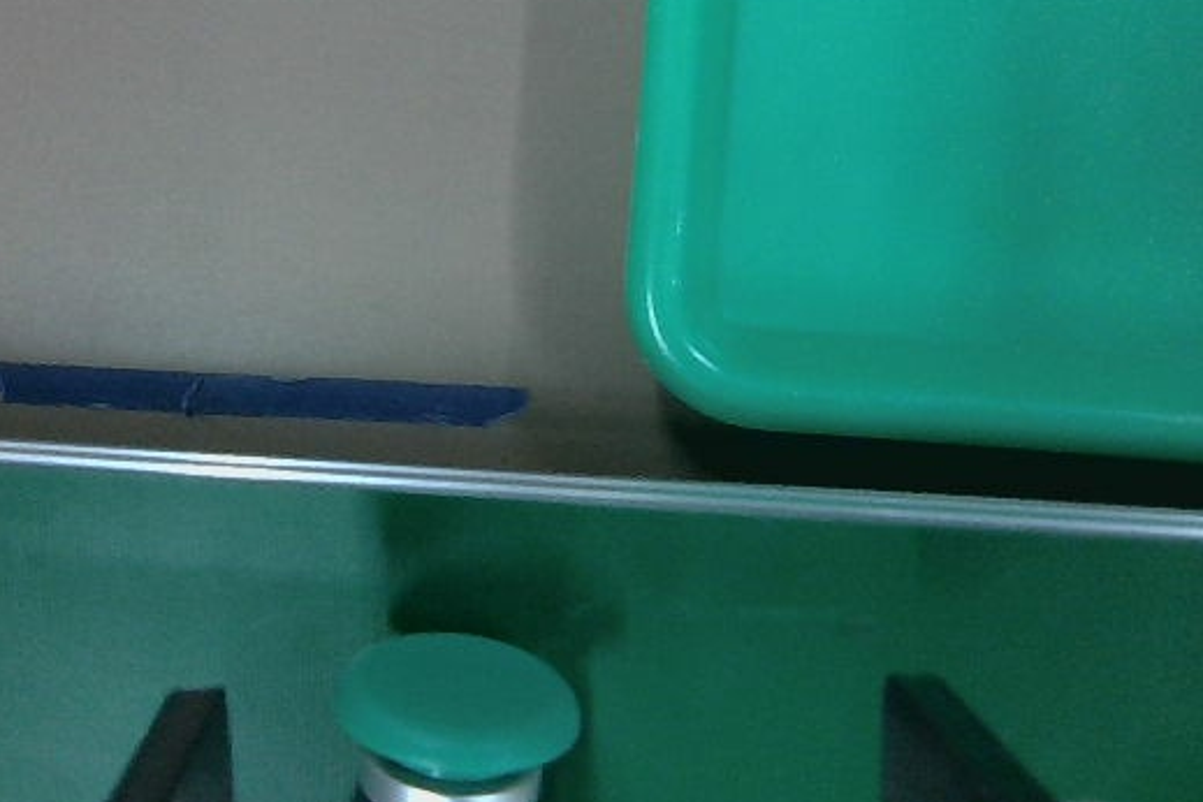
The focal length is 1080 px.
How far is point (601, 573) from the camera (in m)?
0.187
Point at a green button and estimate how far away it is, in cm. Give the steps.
Location: (446, 705)
Endpoints: (339, 706), (578, 706)
Size in pixels = 578 − 339 = 239 px
Real size ≈ 4.1 cm
Depth = focal length × real size ÷ size in pixels = 1080 × 4.1 ÷ 239 = 18.5 cm
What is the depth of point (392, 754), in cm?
18.1
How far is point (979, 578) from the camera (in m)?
0.182
